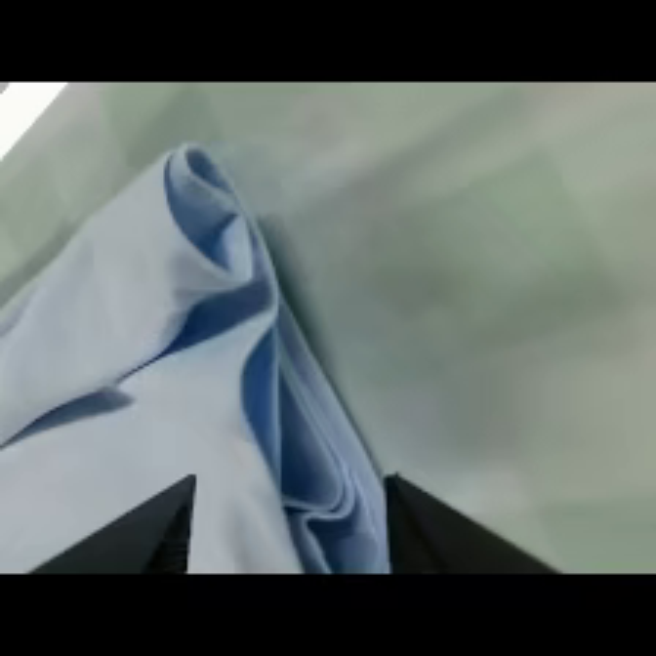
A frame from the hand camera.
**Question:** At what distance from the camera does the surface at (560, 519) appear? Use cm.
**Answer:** 17.7cm

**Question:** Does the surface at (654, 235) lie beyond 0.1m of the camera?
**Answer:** yes

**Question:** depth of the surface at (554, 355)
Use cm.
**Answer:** 16.6cm

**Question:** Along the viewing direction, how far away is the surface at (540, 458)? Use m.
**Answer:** 0.172m

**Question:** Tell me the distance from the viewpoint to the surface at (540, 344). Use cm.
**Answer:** 16.8cm

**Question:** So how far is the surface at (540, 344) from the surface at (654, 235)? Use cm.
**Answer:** 3.5cm

